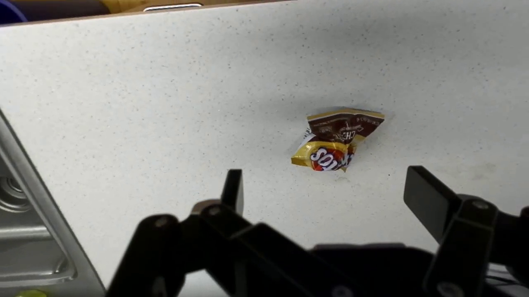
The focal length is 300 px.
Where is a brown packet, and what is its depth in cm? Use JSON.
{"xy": [340, 128], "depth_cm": 41.6}
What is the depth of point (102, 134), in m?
0.482
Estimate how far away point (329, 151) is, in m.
0.449
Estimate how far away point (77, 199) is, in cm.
55.1
